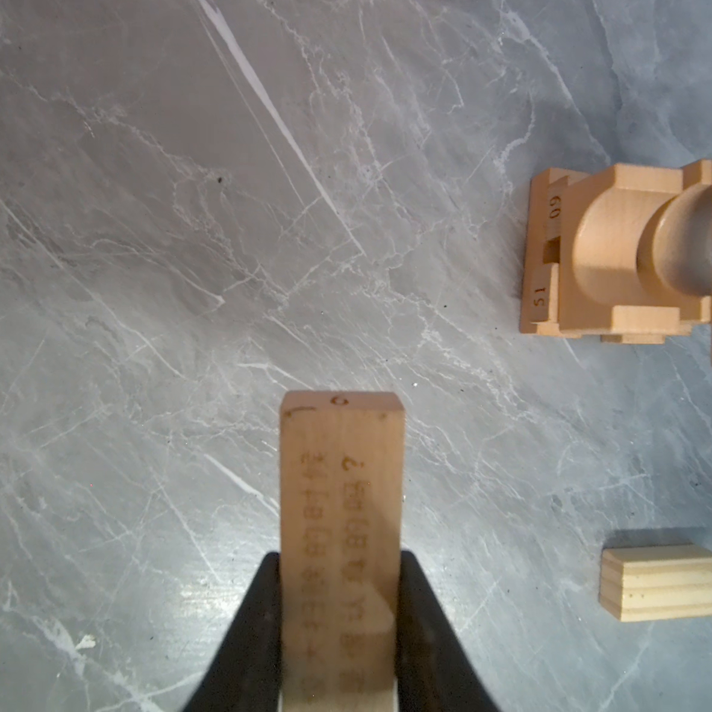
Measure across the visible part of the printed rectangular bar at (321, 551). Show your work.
True size ~ 2.4 cm
Edge pixels: (280, 551), (399, 551)
Size in pixels = 399 - 280 = 119 px
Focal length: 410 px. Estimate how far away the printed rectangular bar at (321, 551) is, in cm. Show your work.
Depth = focal length * true size / size in pixels = 410 * 2.4 / 119 = 8.3 cm
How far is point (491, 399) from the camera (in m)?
0.21
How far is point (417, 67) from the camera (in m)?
0.20
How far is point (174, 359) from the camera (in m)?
0.18
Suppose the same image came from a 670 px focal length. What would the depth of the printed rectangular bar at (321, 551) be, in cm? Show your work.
Depth = focal length * true size / size in pixels = 670 * 2.4 / 119 = 13.5 cm
